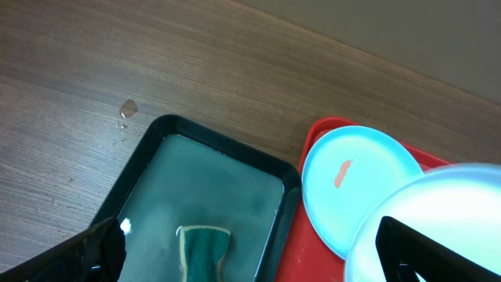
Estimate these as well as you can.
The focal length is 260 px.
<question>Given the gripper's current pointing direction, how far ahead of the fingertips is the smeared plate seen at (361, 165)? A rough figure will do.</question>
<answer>Around 24 cm to go.</answer>
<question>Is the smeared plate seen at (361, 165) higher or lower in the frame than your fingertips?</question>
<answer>In the frame, the smeared plate seen at (361, 165) appears higher than the fingertips.</answer>
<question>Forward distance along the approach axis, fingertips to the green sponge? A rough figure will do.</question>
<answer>12 cm forward.</answer>
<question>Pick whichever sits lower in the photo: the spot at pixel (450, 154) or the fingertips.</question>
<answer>The fingertips are lower in the photo.</answer>
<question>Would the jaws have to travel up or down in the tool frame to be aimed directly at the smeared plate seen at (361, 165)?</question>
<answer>Go down.</answer>
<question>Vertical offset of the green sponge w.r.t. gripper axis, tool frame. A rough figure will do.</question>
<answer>Offset is 14 cm down.</answer>
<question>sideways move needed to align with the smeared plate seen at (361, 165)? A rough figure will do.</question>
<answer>Probably 16 cm to the right.</answer>
